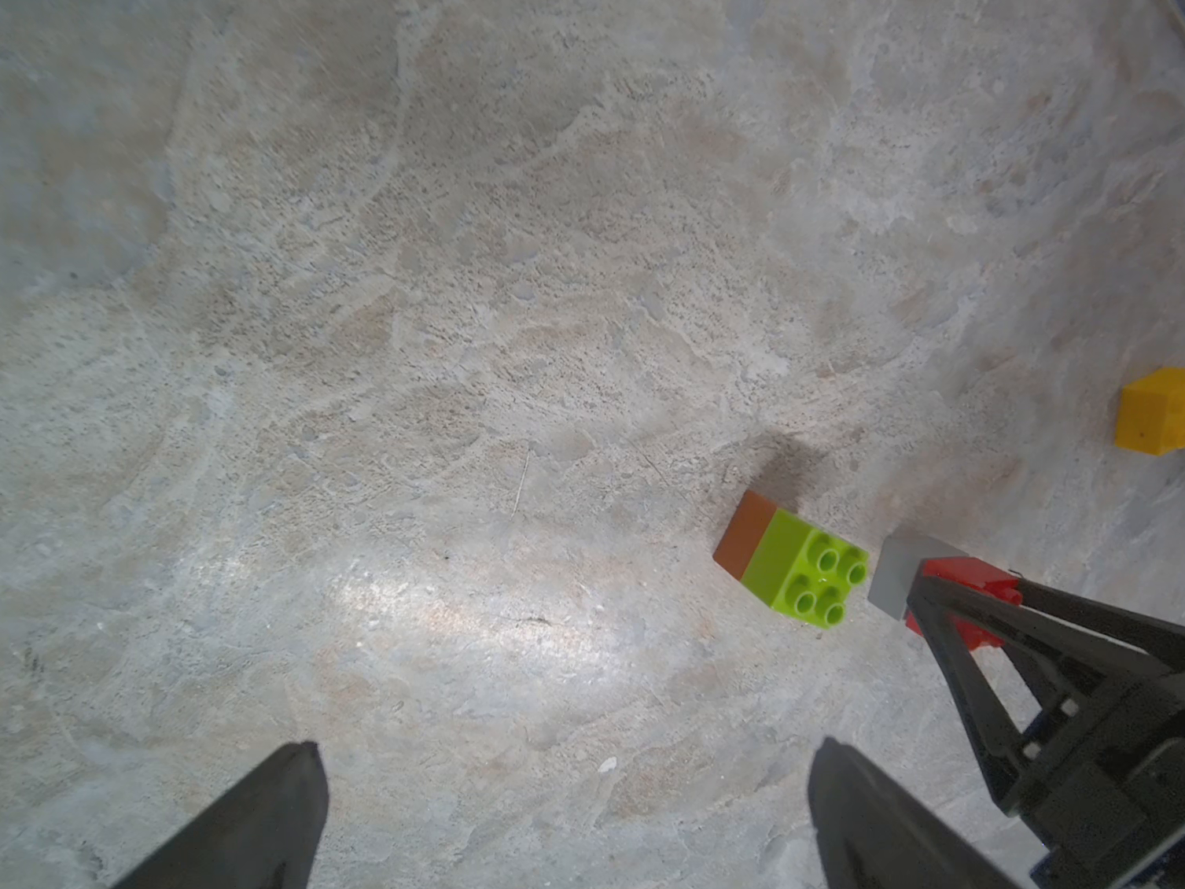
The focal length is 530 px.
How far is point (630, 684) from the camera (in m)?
0.22
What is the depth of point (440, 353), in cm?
16.2
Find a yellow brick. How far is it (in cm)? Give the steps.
Position in the image: (1164, 403)
Edge pixels: (1162, 453), (1175, 368)
Size in the image = √((1175 - 1162)² + (453 - 368)²) = 86 px
True size ≈ 4.1 cm
Distance from the camera = focal length × true size / size in the image = 530 × 4.1 / 86 = 25.3 cm
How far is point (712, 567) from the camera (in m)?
0.22
